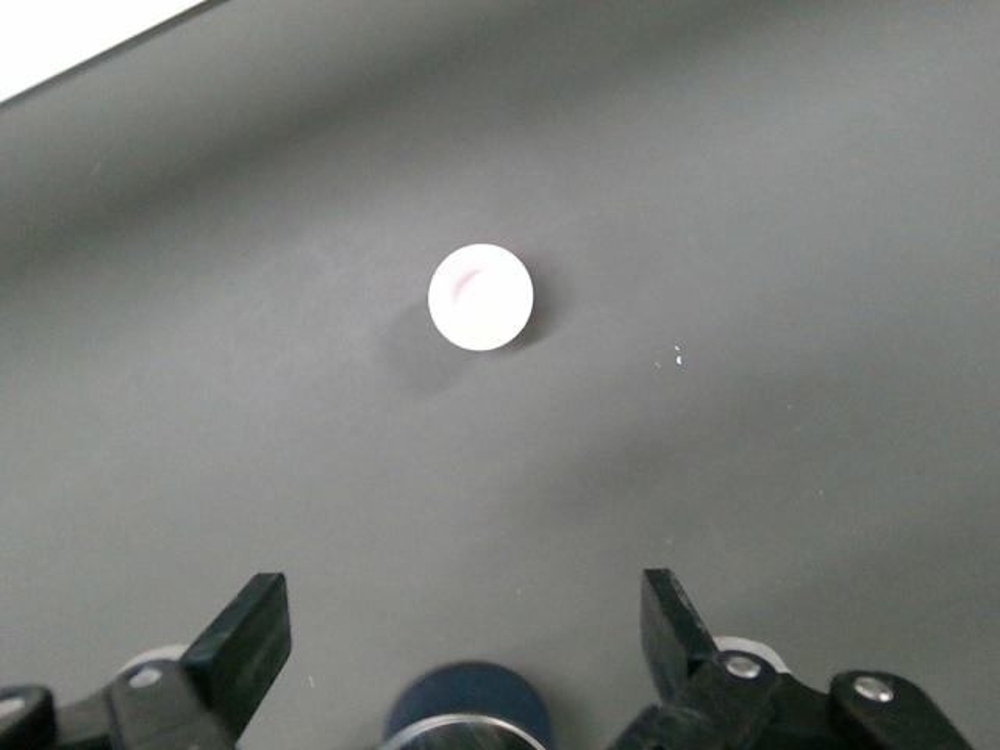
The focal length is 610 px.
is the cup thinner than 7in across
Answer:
yep
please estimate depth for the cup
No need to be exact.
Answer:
It's 18in away.
